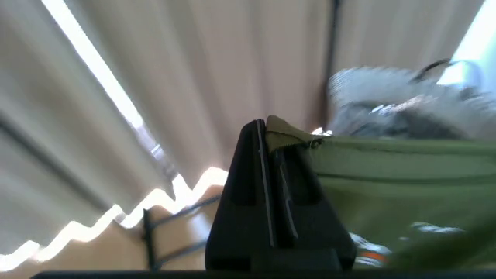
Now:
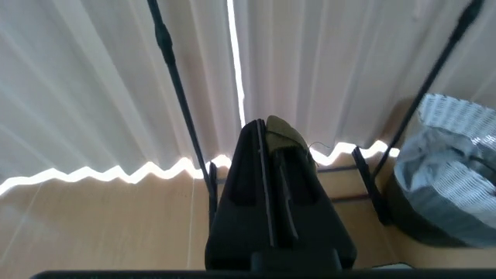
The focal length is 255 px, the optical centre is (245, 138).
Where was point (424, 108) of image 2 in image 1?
[342, 85]
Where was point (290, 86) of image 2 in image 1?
[191, 98]
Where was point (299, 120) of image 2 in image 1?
[220, 132]
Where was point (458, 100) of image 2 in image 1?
[371, 69]
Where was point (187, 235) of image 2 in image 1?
out of view
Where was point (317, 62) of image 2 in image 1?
[211, 64]
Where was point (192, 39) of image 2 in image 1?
[43, 71]
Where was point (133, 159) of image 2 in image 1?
[42, 229]
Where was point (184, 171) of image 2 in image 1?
[113, 224]
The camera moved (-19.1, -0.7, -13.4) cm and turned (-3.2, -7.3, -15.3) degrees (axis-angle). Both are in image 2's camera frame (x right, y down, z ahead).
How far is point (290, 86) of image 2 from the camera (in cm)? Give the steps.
Match in image 1: (191, 98)
Lens distortion: small
Corrected for the turn = (191, 98) rotated by (3.2, 7.3, 15.3) degrees = (238, 76)
Parallax in x = 238 - 290 = -52 px
Pixels from centre = 238 - 245 = -7 px
Depth = (focal length × move right - pixels from centre × move ahead) / parallax = (255 × (-19.1) - (-7) × (-13.4)) / (-52) = (-4870.5 - 93.8) / (-52) = -4964.3 / (-52) = 95.5 cm
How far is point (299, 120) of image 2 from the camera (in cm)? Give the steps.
Match in image 1: (220, 132)
Lens distortion: small
Corrected for the turn = (220, 132) rotated by (3.2, 7.3, 15.3) degrees = (257, 116)
Parallax in x = 257 - 299 = -42 px
Pixels from centre = 257 - 245 = 12 px
Depth = (focal length × move right - pixels from centre × move ahead) / parallax = (255 × (-19.1) - 12 × (-13.4)) / (-42) = (-4870.5 - (-160.8)) / (-42) = -4709.7 / (-42) = 112.1 cm
